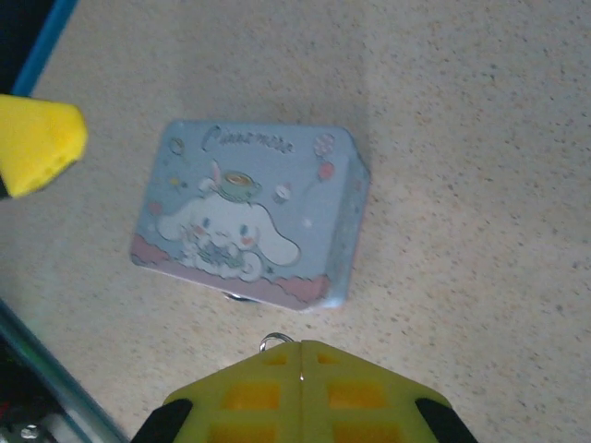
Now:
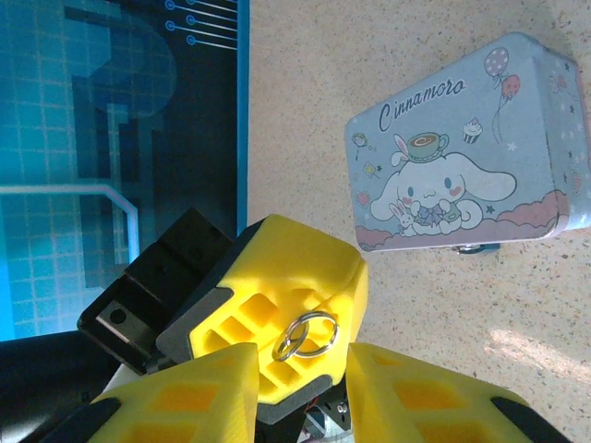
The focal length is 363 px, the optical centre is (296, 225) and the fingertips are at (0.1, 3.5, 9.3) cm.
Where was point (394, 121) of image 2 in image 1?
[218, 146]
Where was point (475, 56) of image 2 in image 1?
[309, 130]
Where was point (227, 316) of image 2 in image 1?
out of view
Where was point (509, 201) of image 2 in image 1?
[287, 269]
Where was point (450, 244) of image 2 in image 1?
[223, 288]
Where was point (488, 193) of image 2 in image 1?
[273, 254]
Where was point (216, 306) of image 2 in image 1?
out of view
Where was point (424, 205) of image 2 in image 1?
[213, 241]
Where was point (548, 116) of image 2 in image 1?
[341, 210]
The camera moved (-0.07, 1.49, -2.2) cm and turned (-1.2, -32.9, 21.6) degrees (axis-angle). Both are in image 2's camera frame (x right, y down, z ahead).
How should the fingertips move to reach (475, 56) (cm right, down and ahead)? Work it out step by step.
In image 1: (309, 130)
Lens distortion: small, but the shift is too small to rely on once the turn is undone
Estimated depth ≈ 23.9 cm
Right of the camera ≈ 11.9 cm
Down from the camera ≈ -11.3 cm
Offset = (right, down, depth) - fingertips = (11.9, -11.3, 23.9) - (0.1, 3.5, 9.3) = (11.8, -14.8, 14.6) cm
Between the fingers? no
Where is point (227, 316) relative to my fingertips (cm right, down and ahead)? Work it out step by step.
In image 1: out of view, so can't triangulate
Estimated depth ≈ 11.2 cm
Right of the camera = (x - centre x) * depth / focal length = (227 - 296) * 11.2 / 363 = -2.1 cm
Down from the camera = (y - centre y) * depth / focal length = (316 - 225) * 11.2 / 363 = 2.8 cm
Offset = (right, down, depth) - fingertips = (-2.1, 2.8, 11.2) - (0.1, 3.5, 9.3) = (-2.2, -0.7, 1.9) cm
Between the fingers? no
